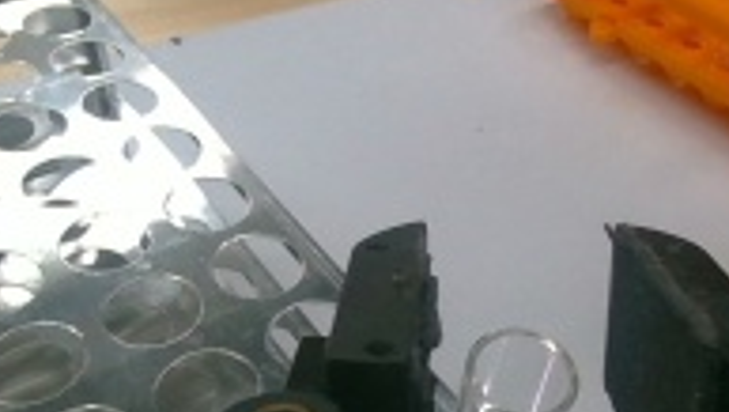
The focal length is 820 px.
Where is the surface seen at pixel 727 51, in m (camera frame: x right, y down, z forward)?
(0.158, -0.067, 0.351)

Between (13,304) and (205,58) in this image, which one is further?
(205,58)

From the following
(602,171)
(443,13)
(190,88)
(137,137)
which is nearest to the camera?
(137,137)

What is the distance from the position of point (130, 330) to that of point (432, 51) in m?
0.259

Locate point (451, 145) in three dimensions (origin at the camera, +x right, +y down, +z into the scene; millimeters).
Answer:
(36, -24, 334)

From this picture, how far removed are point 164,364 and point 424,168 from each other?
18.4 centimetres

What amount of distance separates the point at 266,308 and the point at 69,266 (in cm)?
4.2

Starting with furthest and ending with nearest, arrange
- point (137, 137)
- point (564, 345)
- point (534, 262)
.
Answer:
1. point (534, 262)
2. point (564, 345)
3. point (137, 137)

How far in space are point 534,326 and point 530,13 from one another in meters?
0.211

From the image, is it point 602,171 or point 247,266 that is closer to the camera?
point 247,266

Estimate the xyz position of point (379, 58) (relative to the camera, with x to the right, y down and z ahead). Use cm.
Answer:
(0.8, -6.6, 38.0)

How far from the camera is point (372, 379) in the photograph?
79mm

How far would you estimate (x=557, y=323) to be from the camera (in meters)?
0.263

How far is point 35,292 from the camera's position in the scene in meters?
0.167

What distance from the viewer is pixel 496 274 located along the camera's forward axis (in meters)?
0.279

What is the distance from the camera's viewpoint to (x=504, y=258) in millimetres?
285

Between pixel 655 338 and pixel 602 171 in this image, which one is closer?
pixel 655 338

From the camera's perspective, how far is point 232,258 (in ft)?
0.580

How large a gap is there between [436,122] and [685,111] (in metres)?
0.114

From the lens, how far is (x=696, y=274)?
0.091 m

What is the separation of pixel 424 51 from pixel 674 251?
30.1 centimetres

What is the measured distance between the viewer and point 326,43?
1.271 feet

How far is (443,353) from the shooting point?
0.251 meters
